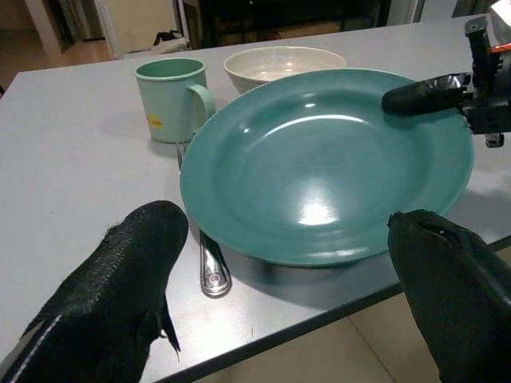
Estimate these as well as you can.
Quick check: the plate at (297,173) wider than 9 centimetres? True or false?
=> true
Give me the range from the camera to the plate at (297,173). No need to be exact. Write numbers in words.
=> twenty-nine centimetres
